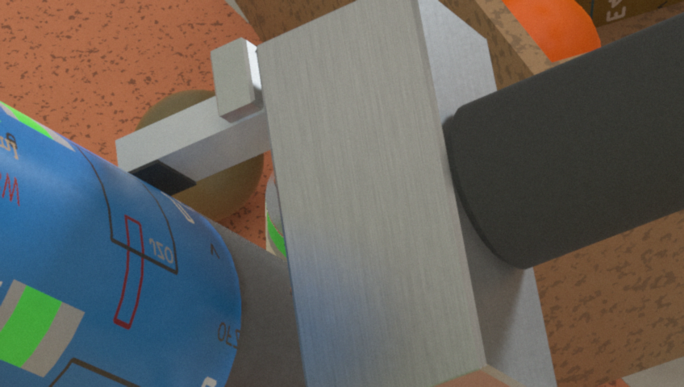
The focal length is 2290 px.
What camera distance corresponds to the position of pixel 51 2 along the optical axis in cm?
108.5

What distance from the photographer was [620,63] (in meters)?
0.584

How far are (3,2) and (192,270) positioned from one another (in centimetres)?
48.1

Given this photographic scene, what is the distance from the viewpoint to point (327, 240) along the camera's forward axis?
614 mm

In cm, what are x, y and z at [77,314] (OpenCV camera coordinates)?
(-6.8, 3.1, 59.0)

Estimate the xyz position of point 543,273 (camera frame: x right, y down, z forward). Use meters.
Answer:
(0.075, 0.030, 0.847)

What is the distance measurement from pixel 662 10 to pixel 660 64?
51.1cm

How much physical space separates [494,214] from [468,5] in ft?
0.778

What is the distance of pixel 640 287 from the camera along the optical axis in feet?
2.881

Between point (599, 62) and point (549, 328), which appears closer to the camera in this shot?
point (599, 62)

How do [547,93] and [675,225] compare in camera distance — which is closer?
[547,93]

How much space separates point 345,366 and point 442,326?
0.097 feet

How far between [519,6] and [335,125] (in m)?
0.367

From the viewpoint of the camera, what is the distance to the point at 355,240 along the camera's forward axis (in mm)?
609

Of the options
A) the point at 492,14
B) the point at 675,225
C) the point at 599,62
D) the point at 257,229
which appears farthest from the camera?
the point at 257,229

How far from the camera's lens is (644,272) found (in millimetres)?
873

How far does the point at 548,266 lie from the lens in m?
0.846

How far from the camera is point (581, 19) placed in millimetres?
984

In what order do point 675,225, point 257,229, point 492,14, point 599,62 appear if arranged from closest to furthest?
point 599,62
point 492,14
point 675,225
point 257,229

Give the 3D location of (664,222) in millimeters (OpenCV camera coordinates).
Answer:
(121, 11, 859)

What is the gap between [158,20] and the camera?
107.6 cm

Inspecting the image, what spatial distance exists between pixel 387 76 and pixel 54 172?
96mm
